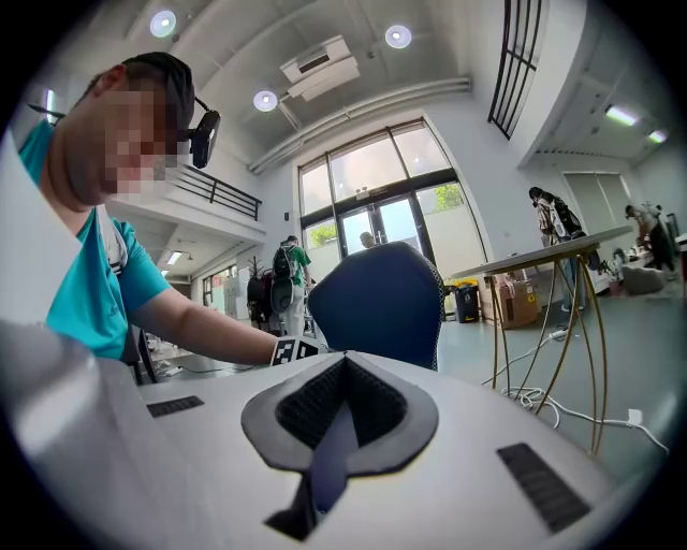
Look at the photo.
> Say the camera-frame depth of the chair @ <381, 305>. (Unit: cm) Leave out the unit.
45.9
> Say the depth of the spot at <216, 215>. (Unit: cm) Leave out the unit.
269.0
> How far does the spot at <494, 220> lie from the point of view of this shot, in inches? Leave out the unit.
79.8
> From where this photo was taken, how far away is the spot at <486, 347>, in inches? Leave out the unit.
44.2
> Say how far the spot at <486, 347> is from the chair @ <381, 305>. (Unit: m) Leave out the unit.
1.466
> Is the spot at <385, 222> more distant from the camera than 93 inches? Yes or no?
yes
